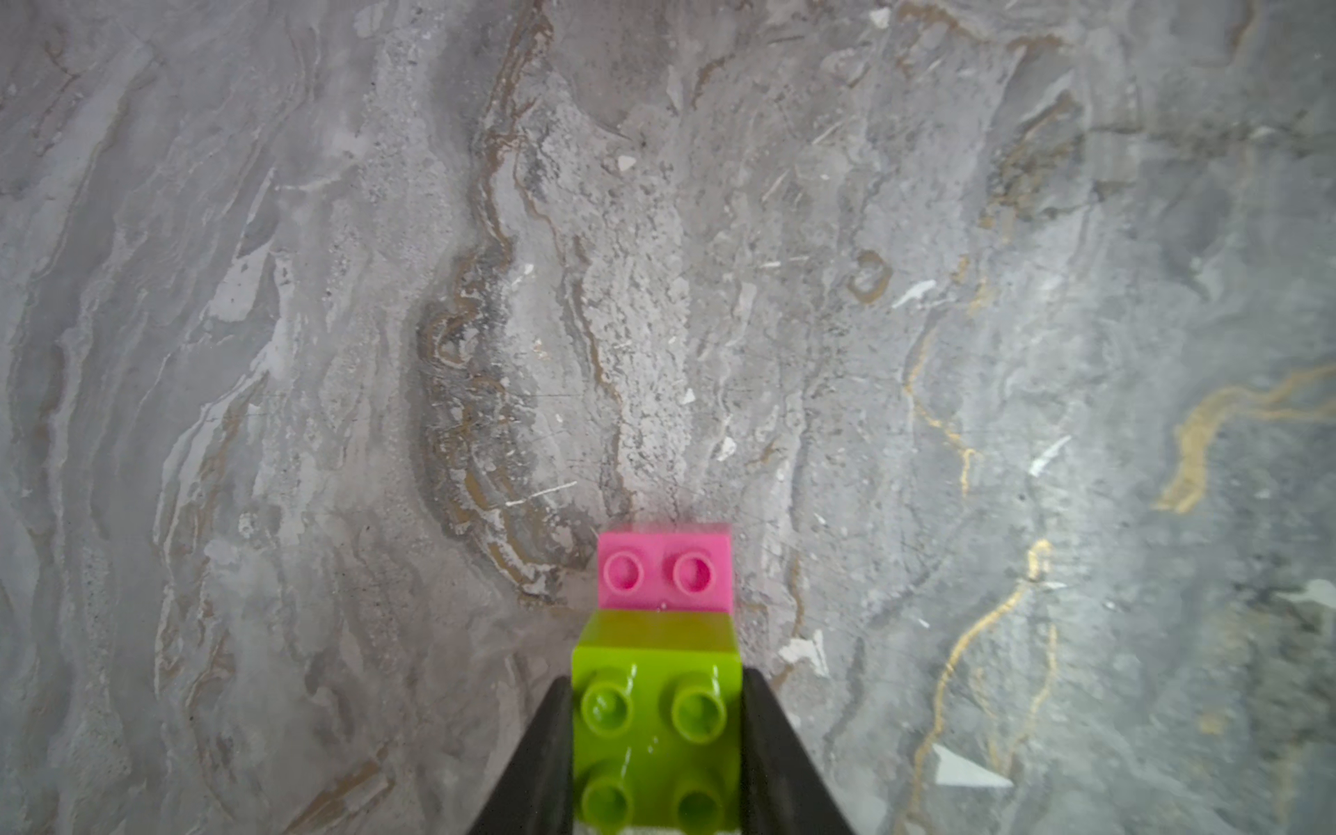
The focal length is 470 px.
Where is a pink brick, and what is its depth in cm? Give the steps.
Position in the image: (670, 572)
Endpoints: (598, 572), (732, 570)
Size in pixels = sqrt((732 - 598)^2 + (572 - 570)^2) = 134 px
True size ≈ 2.9 cm
Distance = focal length * true size / size in pixels = 470 * 2.9 / 134 = 10.2 cm
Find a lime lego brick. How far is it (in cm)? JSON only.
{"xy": [656, 665], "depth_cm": 8.2}
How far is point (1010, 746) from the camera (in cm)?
12.4
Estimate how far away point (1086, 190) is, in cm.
12.8
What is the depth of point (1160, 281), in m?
0.12
